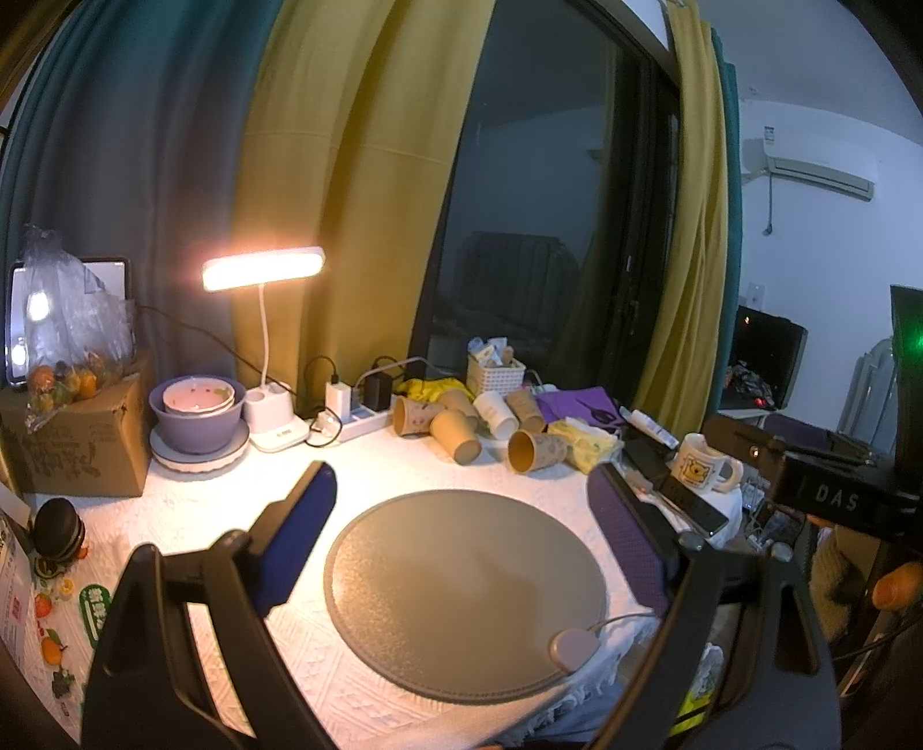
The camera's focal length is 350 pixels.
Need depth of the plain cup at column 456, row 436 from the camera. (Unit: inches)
Looking through the camera, the plain cup at column 456, row 436 is about 22.4 in away.
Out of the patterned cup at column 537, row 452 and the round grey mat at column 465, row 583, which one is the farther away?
In terms of distance to the camera, between the patterned cup at column 537, row 452 and the round grey mat at column 465, row 583 the larger belongs to the patterned cup.
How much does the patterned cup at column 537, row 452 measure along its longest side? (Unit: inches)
The actual length of the patterned cup at column 537, row 452 is close to 4.1 in.
